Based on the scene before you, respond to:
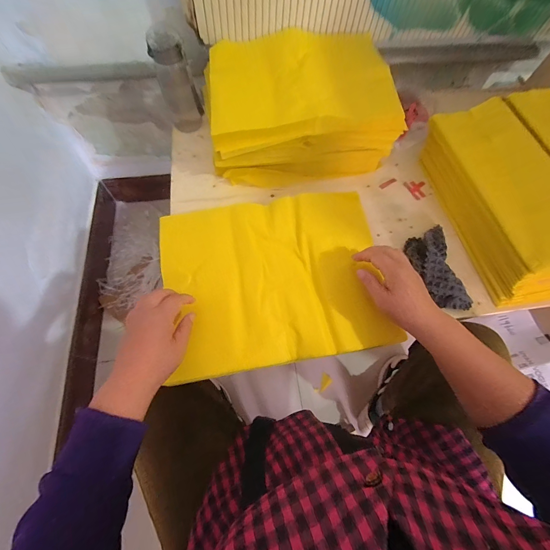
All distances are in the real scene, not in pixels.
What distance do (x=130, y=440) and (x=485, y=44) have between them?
117.2 centimetres

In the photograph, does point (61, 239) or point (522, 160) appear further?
point (61, 239)

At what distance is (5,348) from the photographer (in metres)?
0.551

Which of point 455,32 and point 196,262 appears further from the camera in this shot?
point 455,32

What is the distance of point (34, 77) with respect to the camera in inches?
26.72

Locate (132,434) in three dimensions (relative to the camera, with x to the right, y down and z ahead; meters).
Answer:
(-0.143, 0.161, 0.276)

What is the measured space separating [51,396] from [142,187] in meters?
0.721

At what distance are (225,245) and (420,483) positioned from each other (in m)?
0.371

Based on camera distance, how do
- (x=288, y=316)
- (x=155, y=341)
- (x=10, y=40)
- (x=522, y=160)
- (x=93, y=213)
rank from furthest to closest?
(x=93, y=213) > (x=10, y=40) > (x=522, y=160) > (x=288, y=316) > (x=155, y=341)

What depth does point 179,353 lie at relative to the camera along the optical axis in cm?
32.7

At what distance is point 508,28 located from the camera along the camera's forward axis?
2.193 ft

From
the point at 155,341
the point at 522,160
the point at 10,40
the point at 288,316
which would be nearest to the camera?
the point at 155,341

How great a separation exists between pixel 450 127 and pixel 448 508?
0.602 m

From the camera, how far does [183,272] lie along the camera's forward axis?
0.424m

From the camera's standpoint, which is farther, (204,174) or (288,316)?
(204,174)

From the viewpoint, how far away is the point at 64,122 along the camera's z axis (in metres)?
0.809

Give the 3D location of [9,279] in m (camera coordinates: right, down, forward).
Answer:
(-0.566, 0.009, 0.584)

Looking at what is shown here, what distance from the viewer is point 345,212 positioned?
472 millimetres

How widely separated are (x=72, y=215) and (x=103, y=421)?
2.473 feet

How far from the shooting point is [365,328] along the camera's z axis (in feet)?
1.280

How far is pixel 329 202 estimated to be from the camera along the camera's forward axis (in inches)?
18.93

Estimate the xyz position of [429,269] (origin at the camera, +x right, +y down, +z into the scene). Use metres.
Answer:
(0.272, -0.010, 0.480)

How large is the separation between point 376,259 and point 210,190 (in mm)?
392
